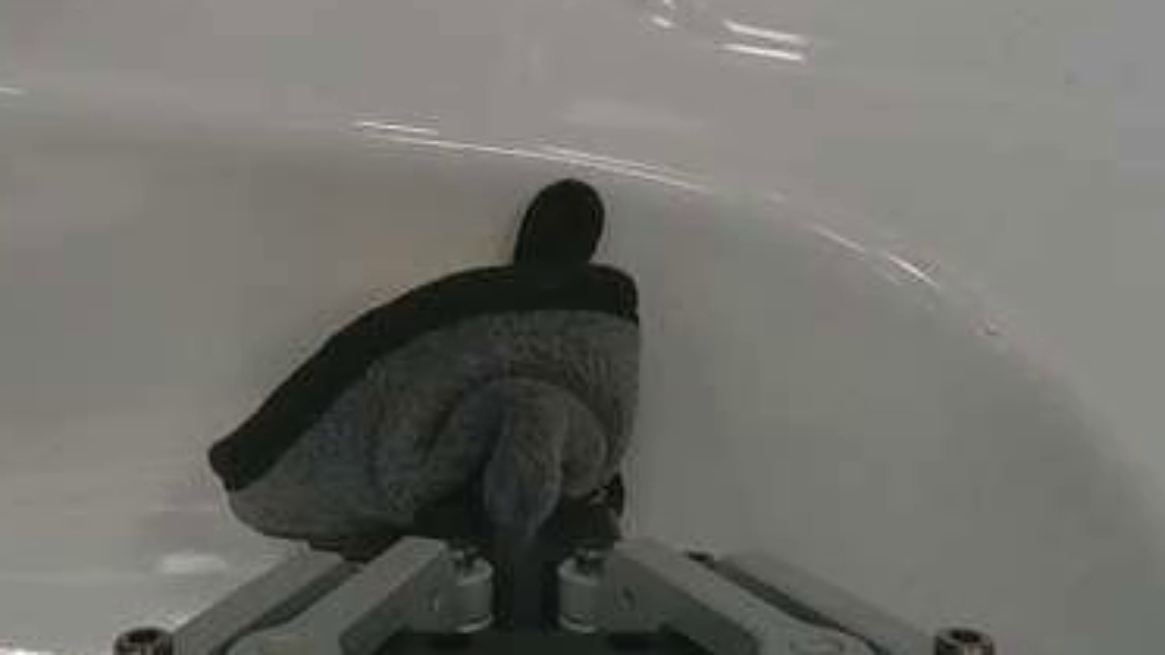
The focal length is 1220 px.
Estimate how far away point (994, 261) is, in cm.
23.8
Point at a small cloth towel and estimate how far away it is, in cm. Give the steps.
Position in the image: (468, 408)
Edge pixels: (308, 541), (636, 316)
Span in the image = √((636 - 308)² + (541 - 316)²) = 398 px
True span ≈ 6.8 cm
Distance from the camera = focal length × true span / span in the image = 1220 × 6.8 / 398 = 20.8 cm
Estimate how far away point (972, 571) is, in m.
0.213
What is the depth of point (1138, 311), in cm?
23.2
